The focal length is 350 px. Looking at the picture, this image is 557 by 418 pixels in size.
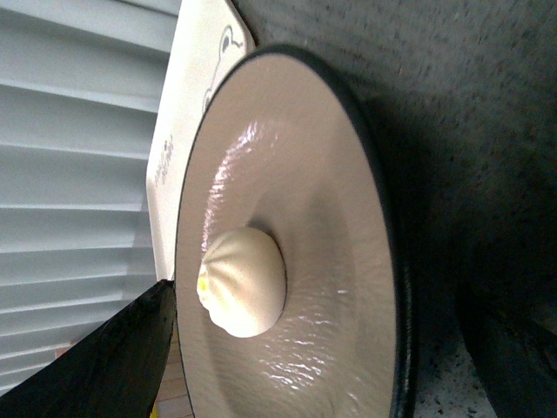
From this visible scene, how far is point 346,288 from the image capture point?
5.45 inches

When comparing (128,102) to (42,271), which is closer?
(128,102)

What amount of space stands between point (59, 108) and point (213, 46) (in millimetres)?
361

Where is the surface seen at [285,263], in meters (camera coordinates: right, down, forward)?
(0.004, 0.026, 0.179)

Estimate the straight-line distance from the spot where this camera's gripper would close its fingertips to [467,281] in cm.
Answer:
6.0

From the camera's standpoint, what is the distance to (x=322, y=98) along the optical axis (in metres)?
0.12

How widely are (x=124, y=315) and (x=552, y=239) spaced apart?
116 mm

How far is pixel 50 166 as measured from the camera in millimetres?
651

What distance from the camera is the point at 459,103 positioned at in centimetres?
12.3

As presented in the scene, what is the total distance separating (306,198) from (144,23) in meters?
0.45

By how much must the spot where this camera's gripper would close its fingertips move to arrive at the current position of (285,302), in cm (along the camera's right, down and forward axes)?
(-0.4, 2.4, 7.9)

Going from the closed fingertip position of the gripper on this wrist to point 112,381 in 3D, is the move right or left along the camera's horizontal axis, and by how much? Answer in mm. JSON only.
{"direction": "left", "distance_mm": 41}

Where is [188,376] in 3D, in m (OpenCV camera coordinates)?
(-0.062, 0.112, 0.236)

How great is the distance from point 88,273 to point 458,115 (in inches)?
39.26

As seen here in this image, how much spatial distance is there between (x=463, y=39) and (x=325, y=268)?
0.335 feet

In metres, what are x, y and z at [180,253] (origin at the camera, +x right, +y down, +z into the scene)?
(-0.076, 0.031, 0.267)

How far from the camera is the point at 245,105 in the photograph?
0.601 feet

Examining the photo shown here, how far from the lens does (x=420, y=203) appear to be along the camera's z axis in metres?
0.14

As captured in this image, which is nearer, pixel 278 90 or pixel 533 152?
pixel 533 152

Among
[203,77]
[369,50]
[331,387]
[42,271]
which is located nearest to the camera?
[331,387]

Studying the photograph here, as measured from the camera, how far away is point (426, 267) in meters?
0.13

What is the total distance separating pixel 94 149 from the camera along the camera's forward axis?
2.000 ft

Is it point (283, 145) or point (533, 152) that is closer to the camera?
point (533, 152)

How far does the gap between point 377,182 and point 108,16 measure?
0.51 metres

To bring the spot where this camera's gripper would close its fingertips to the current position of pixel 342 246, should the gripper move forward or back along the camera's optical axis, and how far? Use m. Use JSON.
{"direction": "forward", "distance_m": 0.042}

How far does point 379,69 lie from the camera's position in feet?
0.51

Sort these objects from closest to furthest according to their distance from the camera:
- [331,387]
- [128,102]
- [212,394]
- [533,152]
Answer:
[533,152] < [331,387] < [212,394] < [128,102]
